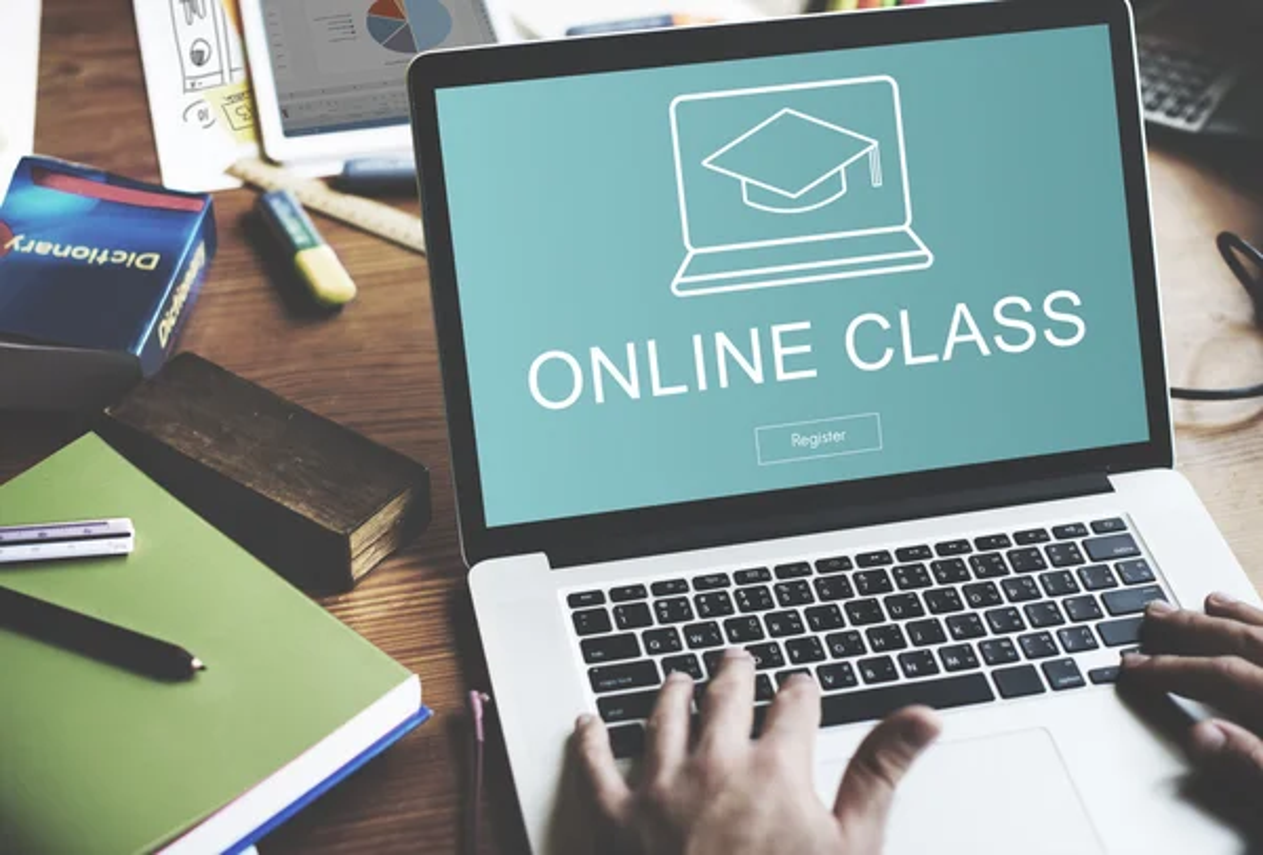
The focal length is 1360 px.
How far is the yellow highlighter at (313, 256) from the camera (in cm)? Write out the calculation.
Edges: (269, 190), (343, 306)
Real size ≈ 10.8 cm
Apparent size = √((343 − 269)² + (306 − 190)²) = 138 px
Depth = focal length × real size / apparent size = 1360 × 10.8 / 138 = 106.4 cm
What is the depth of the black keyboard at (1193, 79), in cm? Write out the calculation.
Edges: (1139, 82), (1237, 82)
Real size ≈ 9.1 cm
Apparent size = 1237 − 1139 = 98 px
Depth = focal length × real size / apparent size = 1360 × 9.1 / 98 = 126.3 cm
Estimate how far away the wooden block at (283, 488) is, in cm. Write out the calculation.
Edges: (117, 401), (406, 545)
Real size ≈ 20.1 cm
Apparent size = √((406 − 117)² + (545 − 401)²) = 323 px
Depth = focal length × real size / apparent size = 1360 × 20.1 / 323 = 84.6 cm
